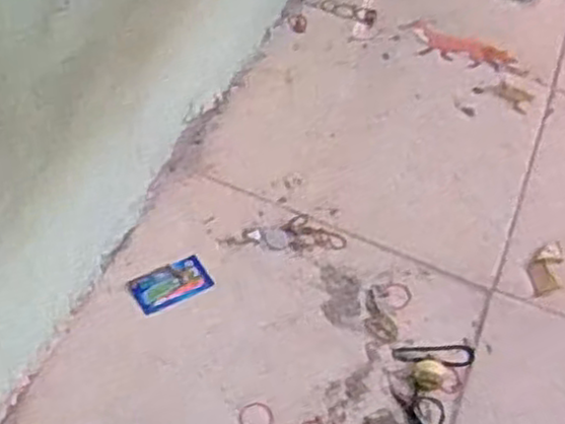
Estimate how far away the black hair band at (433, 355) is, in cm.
78.2
